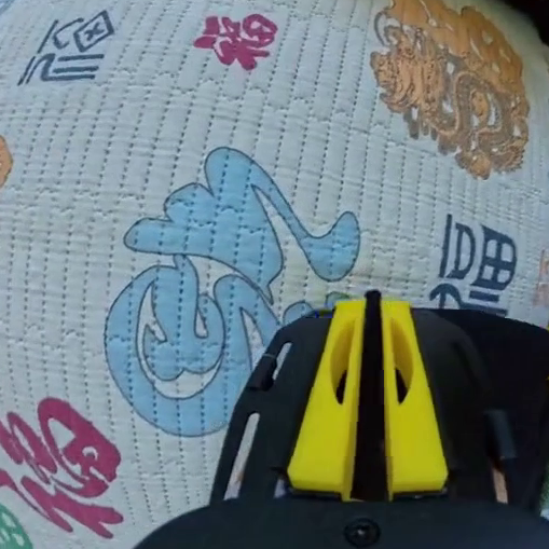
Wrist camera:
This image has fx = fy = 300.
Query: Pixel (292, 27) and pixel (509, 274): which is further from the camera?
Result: Pixel (509, 274)
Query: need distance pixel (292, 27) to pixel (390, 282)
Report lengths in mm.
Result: About 172mm
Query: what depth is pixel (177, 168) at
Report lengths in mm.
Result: About 151mm
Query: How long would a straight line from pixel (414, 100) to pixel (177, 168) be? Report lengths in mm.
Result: About 152mm
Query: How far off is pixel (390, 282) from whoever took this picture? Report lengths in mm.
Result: About 169mm
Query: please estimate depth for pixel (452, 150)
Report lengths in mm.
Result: About 172mm
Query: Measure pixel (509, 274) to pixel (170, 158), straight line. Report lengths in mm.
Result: About 241mm
